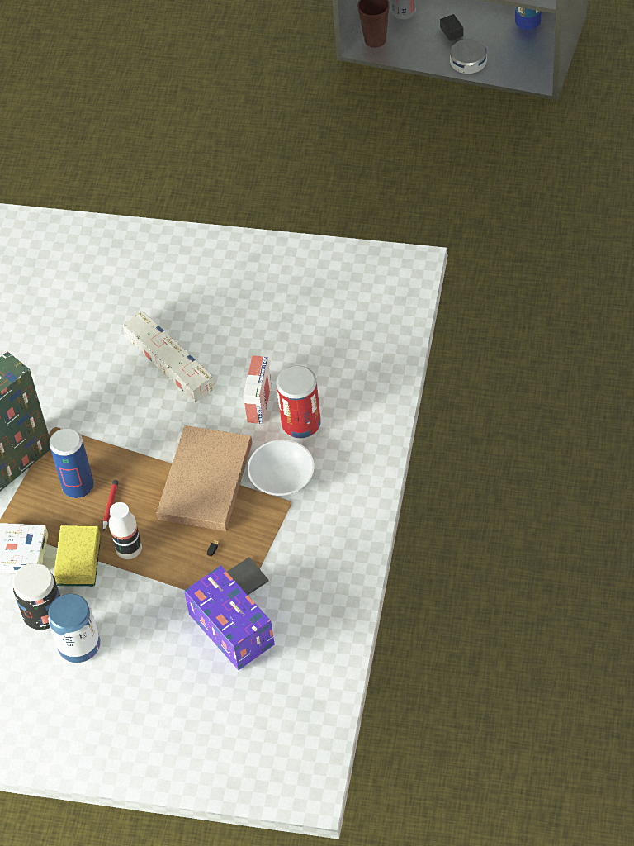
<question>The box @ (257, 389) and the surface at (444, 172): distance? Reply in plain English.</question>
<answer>The estimated distance from the surface at (444, 172) to the box @ (257, 389) is 4.6ft.</answer>
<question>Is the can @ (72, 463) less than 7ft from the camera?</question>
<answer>No</answer>
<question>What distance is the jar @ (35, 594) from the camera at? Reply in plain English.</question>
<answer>The z-distance from the camera to the jar @ (35, 594) is 10.8ft.</answer>
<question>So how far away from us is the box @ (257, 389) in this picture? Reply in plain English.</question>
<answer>The estimated depth of the box @ (257, 389) from the camera is 11.6ft.</answer>
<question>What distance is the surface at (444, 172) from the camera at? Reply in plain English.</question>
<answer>The depth at the surface at (444, 172) is 15.6ft.</answer>
